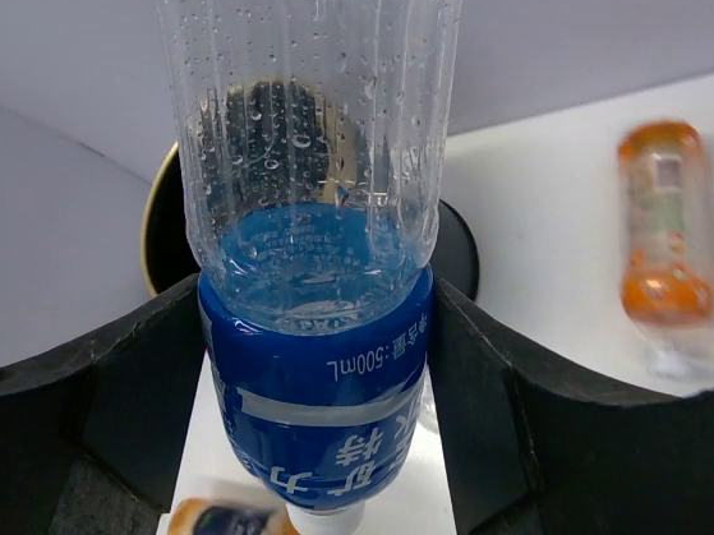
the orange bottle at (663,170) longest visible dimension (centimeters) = 17
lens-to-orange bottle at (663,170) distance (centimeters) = 41
